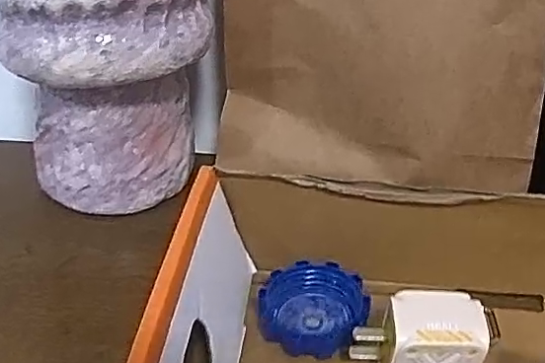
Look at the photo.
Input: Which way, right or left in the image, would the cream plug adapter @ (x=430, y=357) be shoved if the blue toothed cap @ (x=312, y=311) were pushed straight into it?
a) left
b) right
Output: b
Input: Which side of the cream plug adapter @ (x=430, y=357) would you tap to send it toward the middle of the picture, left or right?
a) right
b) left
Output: a
